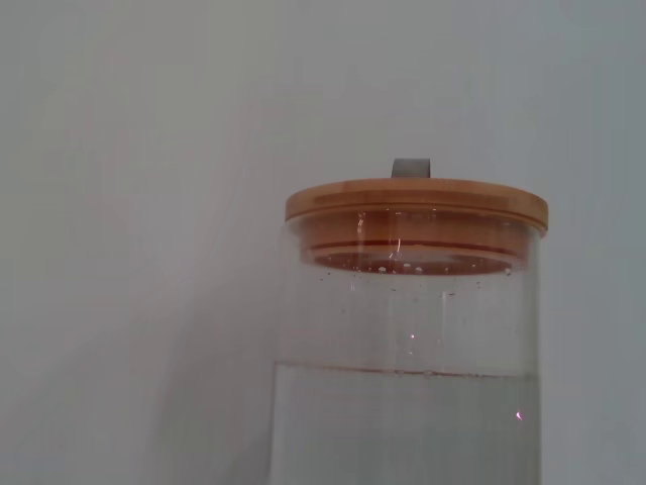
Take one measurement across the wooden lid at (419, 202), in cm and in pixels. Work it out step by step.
Physical span ≈ 13.0 cm
Endpoints: (292, 195), (547, 210)
Apparent span = √((547 − 292)² + (210 − 195)²) = 255 px
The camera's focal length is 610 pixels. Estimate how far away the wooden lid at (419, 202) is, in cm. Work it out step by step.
Depth = focal length × physical span ÷ apparent span = 610 × 13.0 ÷ 255 = 31.1 cm
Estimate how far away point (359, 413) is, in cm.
28.4
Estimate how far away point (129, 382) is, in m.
0.399
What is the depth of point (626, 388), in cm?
46.5
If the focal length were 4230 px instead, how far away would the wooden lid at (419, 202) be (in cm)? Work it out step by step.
Depth = focal length × physical span ÷ apparent span = 4230 × 13.0 ÷ 255 = 215.6 cm
